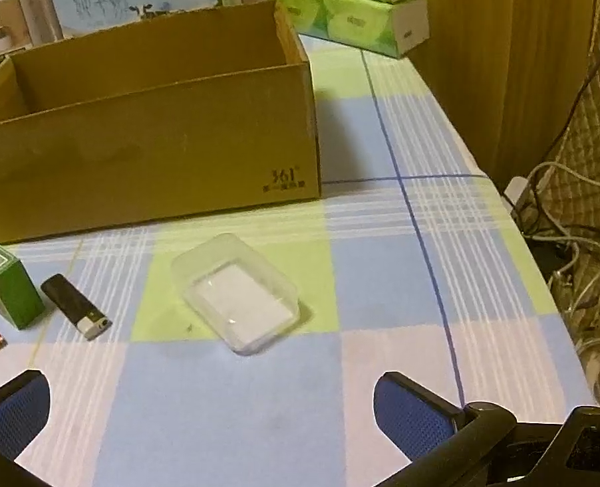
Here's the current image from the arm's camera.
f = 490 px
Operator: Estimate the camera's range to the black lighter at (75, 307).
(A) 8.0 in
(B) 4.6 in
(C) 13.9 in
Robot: C
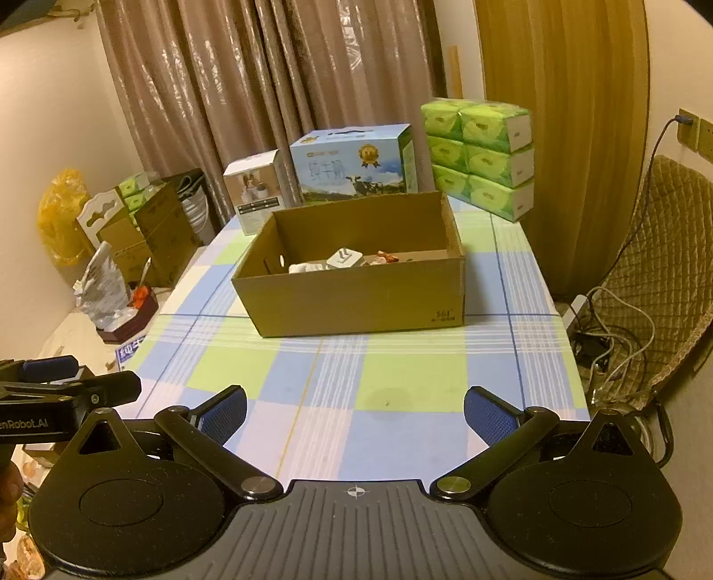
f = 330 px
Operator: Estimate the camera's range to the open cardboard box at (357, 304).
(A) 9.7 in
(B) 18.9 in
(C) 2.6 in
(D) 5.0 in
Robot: B
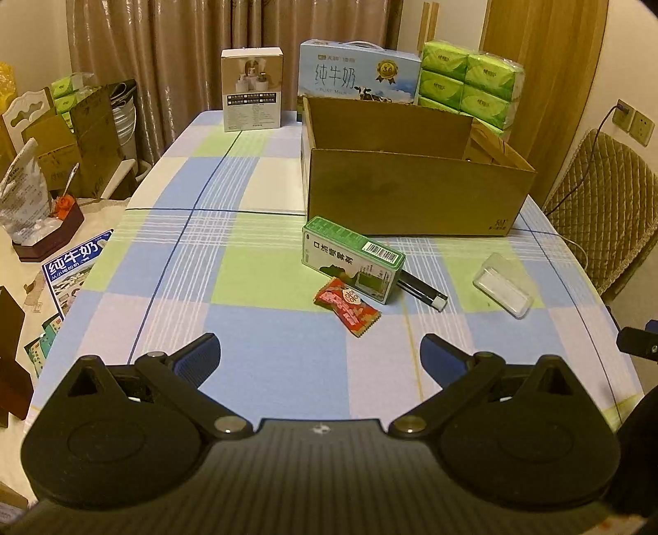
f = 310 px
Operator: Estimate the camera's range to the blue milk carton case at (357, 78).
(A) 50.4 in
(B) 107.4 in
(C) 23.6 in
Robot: C
